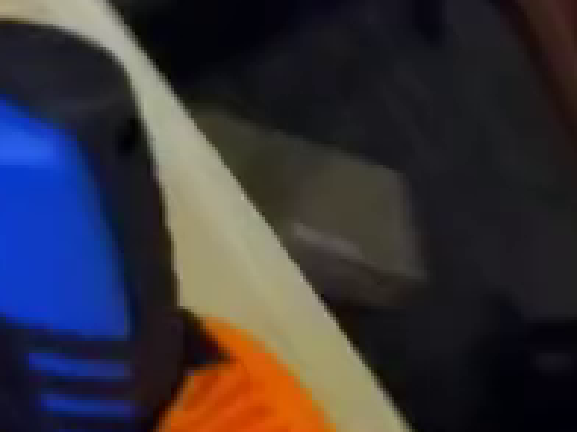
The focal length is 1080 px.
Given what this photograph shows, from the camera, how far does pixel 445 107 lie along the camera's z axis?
271.6 centimetres

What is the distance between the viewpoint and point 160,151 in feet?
1.649

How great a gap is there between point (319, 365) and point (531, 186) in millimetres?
2507

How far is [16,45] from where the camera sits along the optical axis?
159mm

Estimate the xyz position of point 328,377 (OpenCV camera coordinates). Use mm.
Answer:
(19, 82, 556)

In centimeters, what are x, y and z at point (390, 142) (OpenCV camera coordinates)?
(20.5, -15.4, 243.1)

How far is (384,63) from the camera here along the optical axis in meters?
2.524

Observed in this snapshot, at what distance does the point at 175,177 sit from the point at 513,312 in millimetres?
2269

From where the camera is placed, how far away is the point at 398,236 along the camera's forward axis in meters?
2.142

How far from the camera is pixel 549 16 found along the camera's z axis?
1324mm

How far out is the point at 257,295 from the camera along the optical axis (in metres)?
0.528

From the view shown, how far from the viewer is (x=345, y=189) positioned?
202.8cm

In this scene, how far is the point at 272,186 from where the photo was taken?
6.060ft

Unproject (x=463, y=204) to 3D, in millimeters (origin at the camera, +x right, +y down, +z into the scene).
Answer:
(385, -22, 2631)
